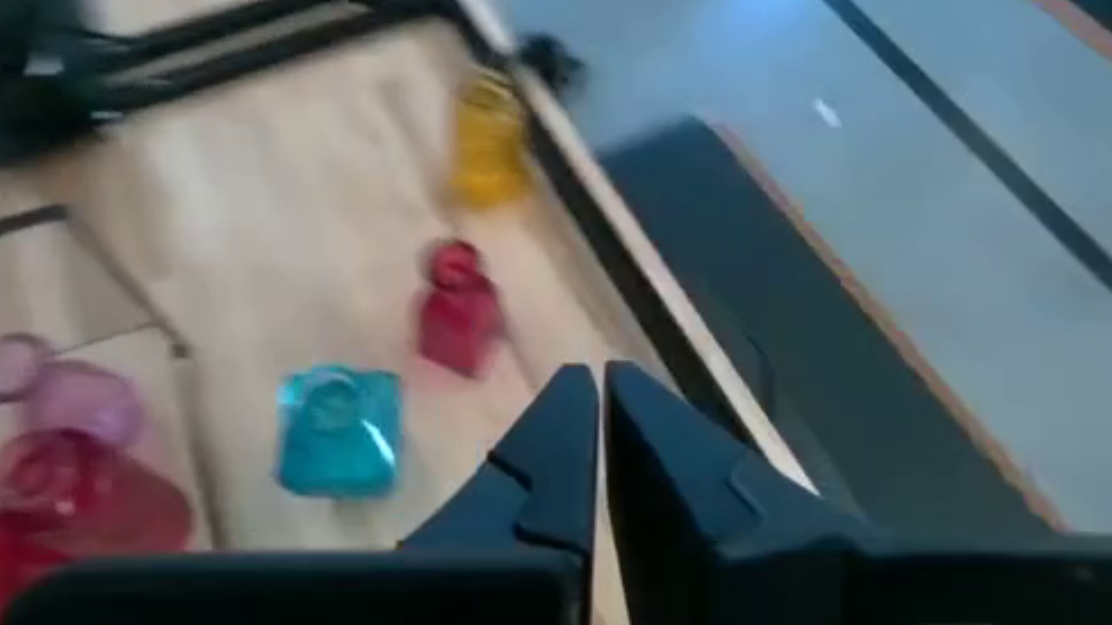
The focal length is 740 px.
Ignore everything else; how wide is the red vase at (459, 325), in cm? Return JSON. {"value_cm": 5.1}
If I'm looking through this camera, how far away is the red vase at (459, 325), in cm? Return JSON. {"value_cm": 48.3}
